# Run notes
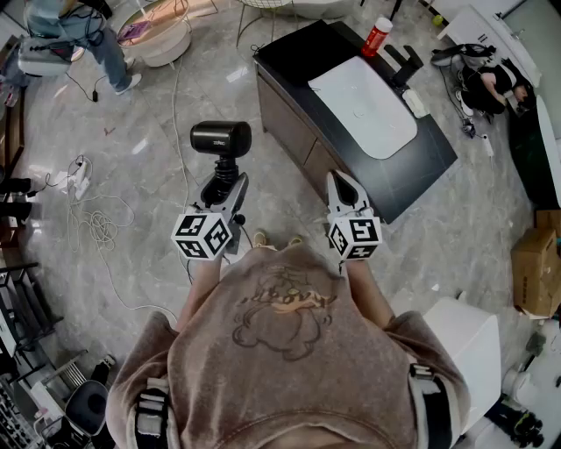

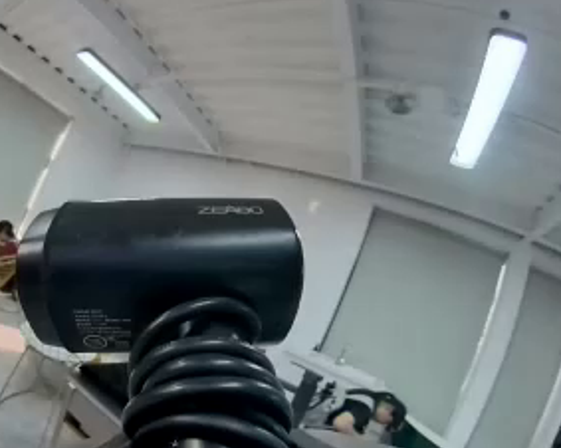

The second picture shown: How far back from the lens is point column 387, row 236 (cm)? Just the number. 350
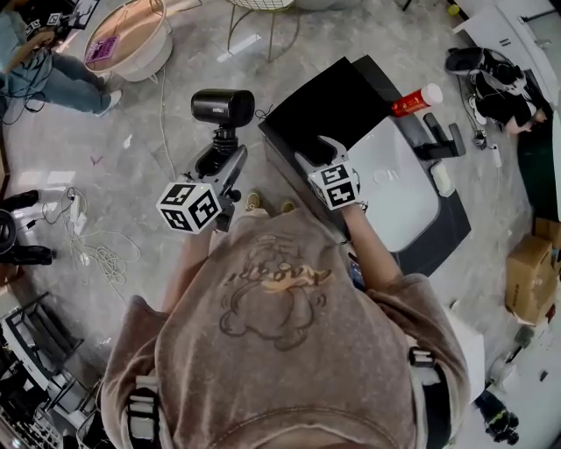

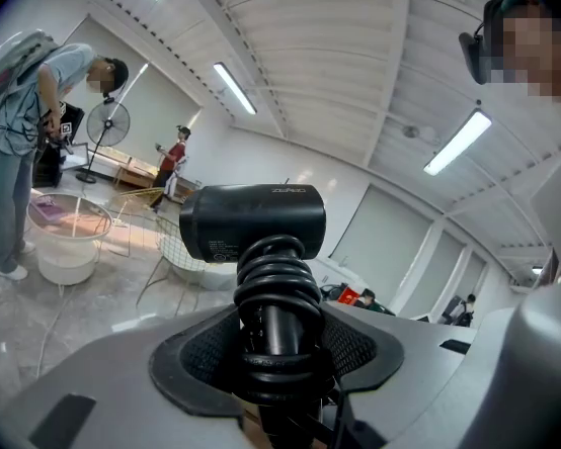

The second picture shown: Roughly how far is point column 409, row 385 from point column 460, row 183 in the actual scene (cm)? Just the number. 216
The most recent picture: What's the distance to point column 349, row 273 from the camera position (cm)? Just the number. 262
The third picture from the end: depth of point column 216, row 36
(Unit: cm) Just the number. 239
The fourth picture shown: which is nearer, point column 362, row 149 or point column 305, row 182 point column 362, row 149
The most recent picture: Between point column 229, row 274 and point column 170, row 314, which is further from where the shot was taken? point column 229, row 274
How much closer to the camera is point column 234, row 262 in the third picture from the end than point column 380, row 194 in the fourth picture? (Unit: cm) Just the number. 276
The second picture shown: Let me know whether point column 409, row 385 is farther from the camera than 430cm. Nope
